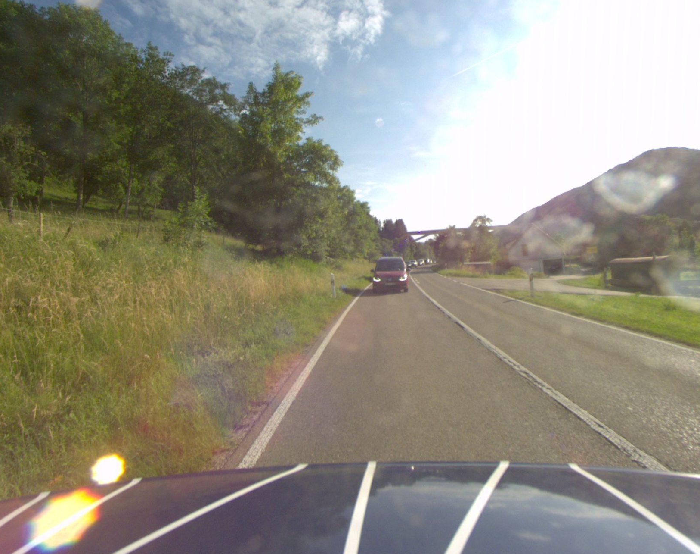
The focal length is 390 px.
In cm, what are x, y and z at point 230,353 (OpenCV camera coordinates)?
(-209, 134, 714)

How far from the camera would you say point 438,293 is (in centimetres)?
1860

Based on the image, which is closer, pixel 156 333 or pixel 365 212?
pixel 156 333

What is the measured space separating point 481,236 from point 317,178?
36127mm

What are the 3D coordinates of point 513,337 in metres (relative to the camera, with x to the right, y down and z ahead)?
(3.42, 1.25, 7.98)

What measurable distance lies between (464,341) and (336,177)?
2202cm

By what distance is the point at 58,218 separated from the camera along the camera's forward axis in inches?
1281

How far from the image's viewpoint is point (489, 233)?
187 feet

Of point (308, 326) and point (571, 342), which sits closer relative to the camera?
point (571, 342)

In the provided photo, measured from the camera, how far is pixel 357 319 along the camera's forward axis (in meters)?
11.6

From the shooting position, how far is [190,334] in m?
7.59

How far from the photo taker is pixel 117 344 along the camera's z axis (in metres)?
6.45

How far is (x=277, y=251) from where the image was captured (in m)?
28.2

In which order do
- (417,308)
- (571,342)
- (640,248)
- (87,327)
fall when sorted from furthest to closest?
(640,248) → (417,308) → (571,342) → (87,327)

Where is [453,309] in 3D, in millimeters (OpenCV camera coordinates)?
(3500, 1061, 12881)

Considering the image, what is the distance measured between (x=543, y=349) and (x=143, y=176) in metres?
53.6

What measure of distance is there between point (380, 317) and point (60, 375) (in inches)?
323

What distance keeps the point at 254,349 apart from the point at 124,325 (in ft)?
7.14

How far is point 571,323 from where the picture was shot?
9.33m

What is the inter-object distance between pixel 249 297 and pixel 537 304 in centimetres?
931

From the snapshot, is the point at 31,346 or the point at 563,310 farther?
the point at 563,310

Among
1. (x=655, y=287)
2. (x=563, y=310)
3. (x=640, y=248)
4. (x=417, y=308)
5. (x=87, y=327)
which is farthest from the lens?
(x=640, y=248)

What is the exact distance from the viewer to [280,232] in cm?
2419
